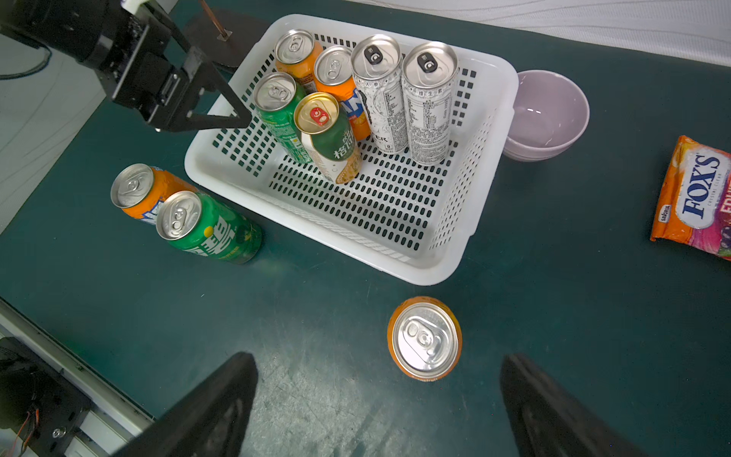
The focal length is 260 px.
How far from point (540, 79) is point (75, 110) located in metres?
0.849

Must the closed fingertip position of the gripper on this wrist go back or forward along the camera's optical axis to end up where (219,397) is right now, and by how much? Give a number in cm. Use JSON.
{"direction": "back", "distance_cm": 2.1}

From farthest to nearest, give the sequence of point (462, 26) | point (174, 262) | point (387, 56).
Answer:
point (462, 26), point (174, 262), point (387, 56)

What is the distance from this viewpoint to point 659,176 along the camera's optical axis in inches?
13.53

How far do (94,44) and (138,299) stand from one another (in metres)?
0.350

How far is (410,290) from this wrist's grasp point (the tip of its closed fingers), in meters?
0.254

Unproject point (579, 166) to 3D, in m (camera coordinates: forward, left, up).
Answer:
(0.363, -0.293, 0.075)

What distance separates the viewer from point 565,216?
34.4cm

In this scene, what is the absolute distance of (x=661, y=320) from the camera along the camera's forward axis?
294mm

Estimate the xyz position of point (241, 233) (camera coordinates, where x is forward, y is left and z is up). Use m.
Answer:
(0.340, 0.174, -0.012)

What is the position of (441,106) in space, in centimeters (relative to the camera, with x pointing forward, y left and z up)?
(26.8, -7.3, 11.3)

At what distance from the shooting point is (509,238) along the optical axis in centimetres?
34.6

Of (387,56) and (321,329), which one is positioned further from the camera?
(321,329)

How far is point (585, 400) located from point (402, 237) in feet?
0.866

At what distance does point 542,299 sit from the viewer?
0.317 m

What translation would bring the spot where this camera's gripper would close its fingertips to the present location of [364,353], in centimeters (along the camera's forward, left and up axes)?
(23.1, 1.1, -10.3)

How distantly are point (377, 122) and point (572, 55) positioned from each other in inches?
14.41

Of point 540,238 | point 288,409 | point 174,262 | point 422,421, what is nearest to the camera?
point 422,421

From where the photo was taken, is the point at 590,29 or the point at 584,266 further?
the point at 590,29

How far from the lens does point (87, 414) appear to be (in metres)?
0.349

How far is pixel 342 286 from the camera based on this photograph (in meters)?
0.356

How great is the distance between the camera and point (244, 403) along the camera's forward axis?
8.9cm

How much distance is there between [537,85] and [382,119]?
22.3cm

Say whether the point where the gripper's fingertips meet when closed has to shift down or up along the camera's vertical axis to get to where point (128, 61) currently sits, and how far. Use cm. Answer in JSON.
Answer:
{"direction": "up", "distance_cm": 16.2}

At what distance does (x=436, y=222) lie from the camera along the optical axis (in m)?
0.354

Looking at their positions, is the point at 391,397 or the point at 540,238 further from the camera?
the point at 540,238

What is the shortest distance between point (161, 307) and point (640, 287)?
64.4 cm
